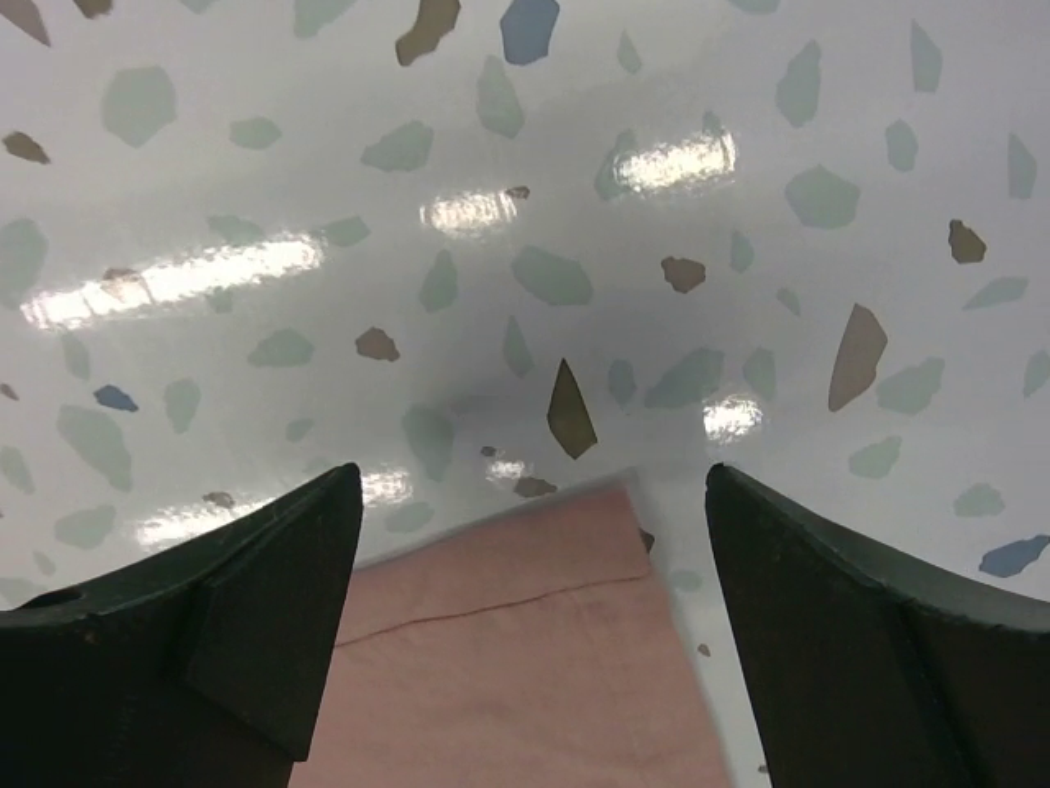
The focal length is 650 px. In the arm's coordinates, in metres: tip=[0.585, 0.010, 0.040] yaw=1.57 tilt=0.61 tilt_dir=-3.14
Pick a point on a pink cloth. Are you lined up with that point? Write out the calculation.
Pink cloth: pixel (512, 655)
Spot straight below the gripper: (533, 447)
Gap right in the image: about -0.007 m
Gap up in the image: about -0.068 m
Image right, in the arm's axes = (cos(yaw), sin(yaw)) = (cos(1.57), sin(1.57)) = (0.001, 1.000)
Image up, in the arm's axes = (-sin(yaw), cos(yaw)) = (-1.000, 0.001)
Move = gap right * image right + gap up * image up = -0.007 * (0.001, 1.000) + (-0.068) * (-1.000, 0.001) = (0.068, -0.007) m
Target = tip + move = (0.585, 0.010) + (0.068, -0.007) = (0.653, 0.003) m
Distance to move = sqrt(0.068^2 + (-0.007)^2) = 0.068 m
Lined up (within 0.02 m)? 0.068 >= 0.02, so no
